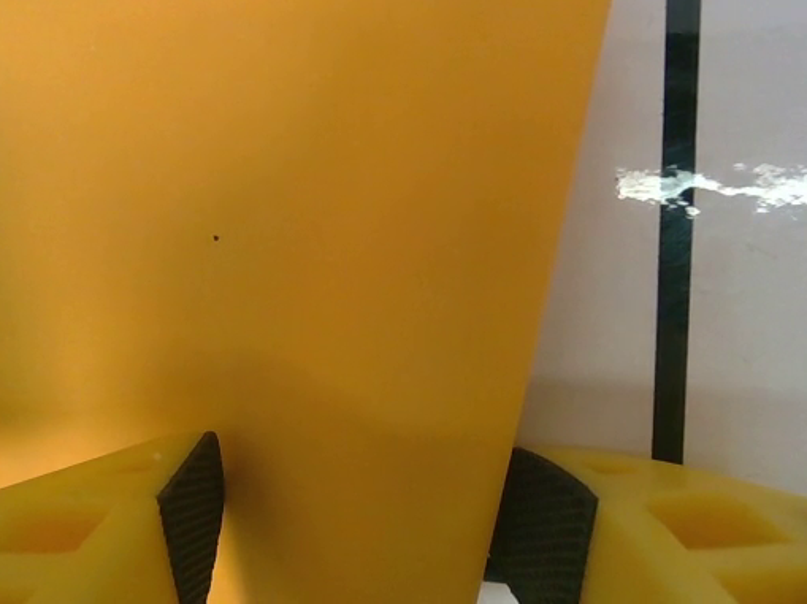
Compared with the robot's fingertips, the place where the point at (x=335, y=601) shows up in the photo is lower.
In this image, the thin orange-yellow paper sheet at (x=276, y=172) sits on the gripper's left.
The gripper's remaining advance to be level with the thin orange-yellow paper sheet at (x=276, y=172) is 0.009 metres.
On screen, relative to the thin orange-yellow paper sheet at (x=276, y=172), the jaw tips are lower.
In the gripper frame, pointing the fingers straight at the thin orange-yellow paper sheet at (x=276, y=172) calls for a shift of 0.013 metres to the left and 0.042 metres up.
